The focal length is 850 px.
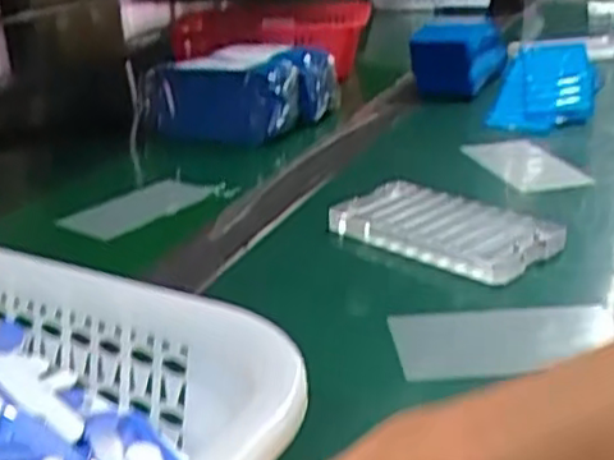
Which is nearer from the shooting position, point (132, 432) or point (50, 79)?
point (132, 432)

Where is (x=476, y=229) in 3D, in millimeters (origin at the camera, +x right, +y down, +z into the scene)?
(95, 0, 481)

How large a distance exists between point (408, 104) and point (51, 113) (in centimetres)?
86.8

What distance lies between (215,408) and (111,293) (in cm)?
5.4

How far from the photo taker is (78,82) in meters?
1.408

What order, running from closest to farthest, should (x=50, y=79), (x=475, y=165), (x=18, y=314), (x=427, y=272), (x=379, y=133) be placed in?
1. (x=18, y=314)
2. (x=427, y=272)
3. (x=475, y=165)
4. (x=379, y=133)
5. (x=50, y=79)

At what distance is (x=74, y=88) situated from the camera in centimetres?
140.3

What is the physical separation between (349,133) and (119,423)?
45.2 cm

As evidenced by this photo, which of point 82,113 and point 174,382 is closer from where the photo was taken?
point 174,382

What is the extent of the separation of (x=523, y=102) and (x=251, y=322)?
52.7 centimetres

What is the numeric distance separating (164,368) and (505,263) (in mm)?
238

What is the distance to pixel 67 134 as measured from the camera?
1.418m

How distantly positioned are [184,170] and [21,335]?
0.457 metres

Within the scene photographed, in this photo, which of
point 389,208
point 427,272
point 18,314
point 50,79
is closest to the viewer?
point 18,314

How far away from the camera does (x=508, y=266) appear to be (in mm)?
444

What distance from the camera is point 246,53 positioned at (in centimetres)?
75.0

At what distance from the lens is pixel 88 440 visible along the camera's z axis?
250 mm

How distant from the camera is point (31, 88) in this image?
139.7 cm

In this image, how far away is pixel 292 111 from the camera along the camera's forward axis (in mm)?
701

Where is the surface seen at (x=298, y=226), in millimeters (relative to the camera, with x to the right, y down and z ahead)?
(-5, -2, 511)

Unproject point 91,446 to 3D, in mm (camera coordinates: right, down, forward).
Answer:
(-64, 64, 249)

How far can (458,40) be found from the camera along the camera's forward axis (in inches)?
31.82

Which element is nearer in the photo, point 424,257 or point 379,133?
point 424,257
